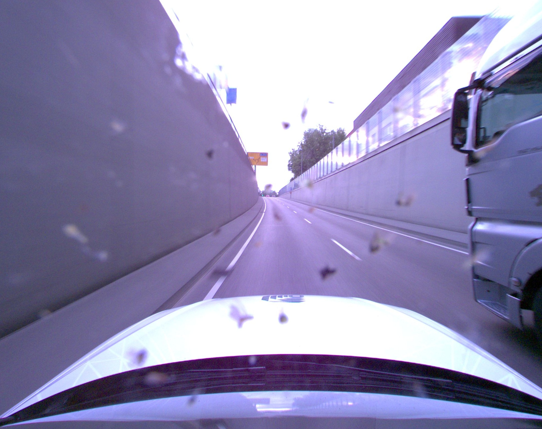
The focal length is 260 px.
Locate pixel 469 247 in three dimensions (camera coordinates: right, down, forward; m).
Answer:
(2.40, 0.38, 3.06)

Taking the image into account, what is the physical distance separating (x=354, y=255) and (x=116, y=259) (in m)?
5.48

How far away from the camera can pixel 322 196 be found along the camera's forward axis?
35.8 meters

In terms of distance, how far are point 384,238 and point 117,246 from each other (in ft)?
28.8

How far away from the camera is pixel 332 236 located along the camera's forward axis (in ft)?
34.5

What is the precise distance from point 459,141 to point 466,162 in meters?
0.27

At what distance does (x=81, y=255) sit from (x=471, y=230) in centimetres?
494

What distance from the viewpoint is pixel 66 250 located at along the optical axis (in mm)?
3409

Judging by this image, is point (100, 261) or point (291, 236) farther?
point (291, 236)

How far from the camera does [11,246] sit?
8.78 ft

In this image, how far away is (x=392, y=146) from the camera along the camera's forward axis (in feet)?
51.1

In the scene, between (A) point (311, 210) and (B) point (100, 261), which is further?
(A) point (311, 210)

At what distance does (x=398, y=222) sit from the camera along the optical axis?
14.4m

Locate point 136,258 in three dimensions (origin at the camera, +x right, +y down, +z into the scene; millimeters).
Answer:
(-2490, 788, 5004)

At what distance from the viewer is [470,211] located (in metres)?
2.98

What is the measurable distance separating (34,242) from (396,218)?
15.4 m

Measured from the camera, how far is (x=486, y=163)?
8.80 feet

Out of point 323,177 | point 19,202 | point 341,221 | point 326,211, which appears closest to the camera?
point 19,202

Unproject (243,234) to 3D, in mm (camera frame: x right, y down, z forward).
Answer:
(-1138, 808, 11359)

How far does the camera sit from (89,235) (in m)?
3.78

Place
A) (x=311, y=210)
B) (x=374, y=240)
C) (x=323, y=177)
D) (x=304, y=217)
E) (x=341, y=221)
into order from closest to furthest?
(x=374, y=240) → (x=341, y=221) → (x=304, y=217) → (x=311, y=210) → (x=323, y=177)

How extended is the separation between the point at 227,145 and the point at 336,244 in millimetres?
8050

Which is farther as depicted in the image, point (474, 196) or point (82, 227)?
point (82, 227)
